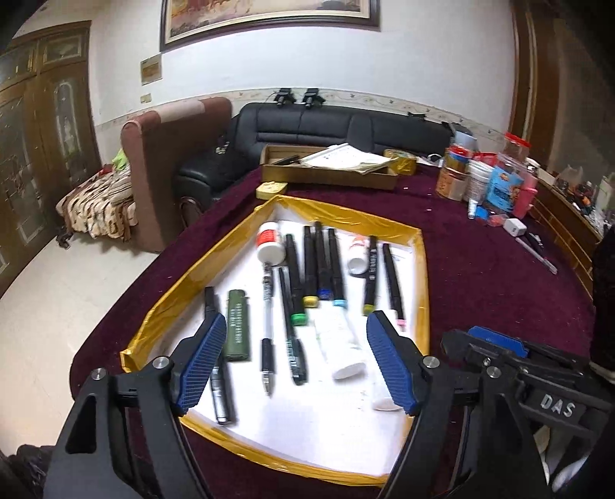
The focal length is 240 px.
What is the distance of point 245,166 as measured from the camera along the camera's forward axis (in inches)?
58.59

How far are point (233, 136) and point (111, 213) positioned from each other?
3.315 feet

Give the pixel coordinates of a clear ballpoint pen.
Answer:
(267, 330)

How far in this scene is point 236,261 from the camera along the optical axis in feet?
0.946

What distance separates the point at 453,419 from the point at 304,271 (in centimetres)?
22.9

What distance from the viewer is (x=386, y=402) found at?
0.473 ft

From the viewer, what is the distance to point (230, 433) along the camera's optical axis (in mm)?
134

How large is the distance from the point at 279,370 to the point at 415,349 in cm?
13.6

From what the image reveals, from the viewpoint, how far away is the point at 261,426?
0.143 metres

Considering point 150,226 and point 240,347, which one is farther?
point 150,226

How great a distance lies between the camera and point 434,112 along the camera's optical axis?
4.316ft

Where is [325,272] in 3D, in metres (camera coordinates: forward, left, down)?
(0.264, -0.034, 0.023)

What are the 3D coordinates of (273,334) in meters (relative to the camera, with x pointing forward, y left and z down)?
(0.213, 0.021, 0.076)

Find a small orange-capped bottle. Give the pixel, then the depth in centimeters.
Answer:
(358,255), 27.0 centimeters

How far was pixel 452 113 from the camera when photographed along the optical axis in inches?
50.03

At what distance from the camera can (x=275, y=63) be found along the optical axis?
1.368 m

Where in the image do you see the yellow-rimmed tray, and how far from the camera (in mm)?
(419, 269), 252 mm

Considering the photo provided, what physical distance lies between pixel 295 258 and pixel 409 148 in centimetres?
148.6

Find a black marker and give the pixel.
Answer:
[217, 369]

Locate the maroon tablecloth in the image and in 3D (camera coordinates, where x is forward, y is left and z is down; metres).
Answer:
(492, 284), at (0.273, -0.307, 0.050)

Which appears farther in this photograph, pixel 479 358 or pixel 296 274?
pixel 296 274

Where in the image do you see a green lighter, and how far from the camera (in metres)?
(237, 330), 0.201 metres

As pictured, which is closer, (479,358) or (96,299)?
(479,358)
